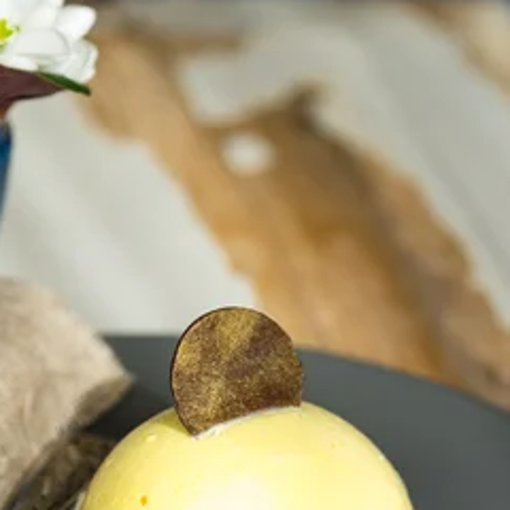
Operator: distance camera the chocolate disc garnish
Answer in centimetres. Return JSON.
Robot: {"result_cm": 53}
